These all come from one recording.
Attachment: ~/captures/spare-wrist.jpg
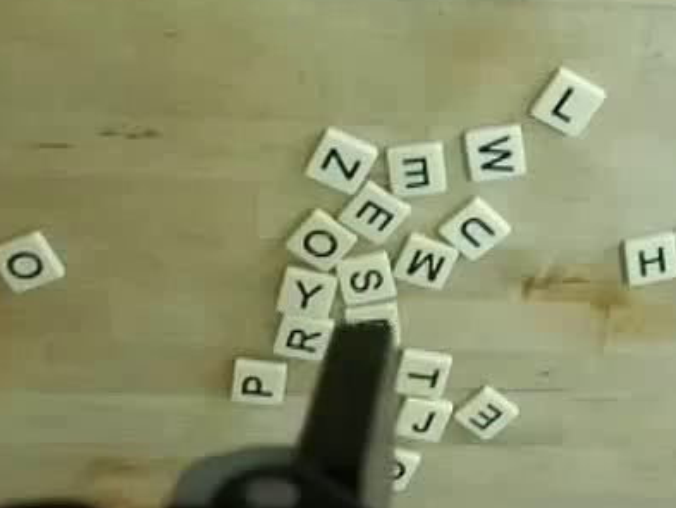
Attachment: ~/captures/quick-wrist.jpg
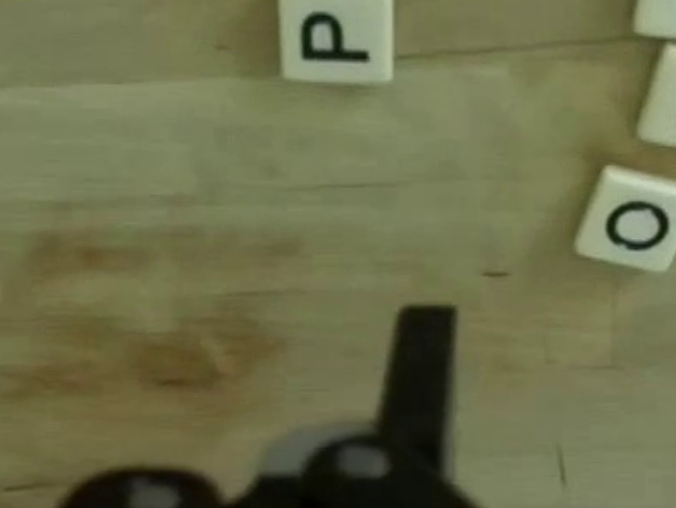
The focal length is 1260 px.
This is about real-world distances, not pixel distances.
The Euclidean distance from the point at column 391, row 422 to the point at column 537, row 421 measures 0.140 m.
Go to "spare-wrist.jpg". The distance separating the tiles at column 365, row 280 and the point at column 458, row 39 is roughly 0.095 m.
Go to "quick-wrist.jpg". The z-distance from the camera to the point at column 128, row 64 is 0.223 m.
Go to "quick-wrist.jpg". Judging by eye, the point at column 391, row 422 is 0.130 m from the camera.
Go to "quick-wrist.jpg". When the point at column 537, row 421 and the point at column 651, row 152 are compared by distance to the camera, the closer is the point at column 651, row 152.
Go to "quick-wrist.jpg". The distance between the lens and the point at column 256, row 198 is 0.237 m.
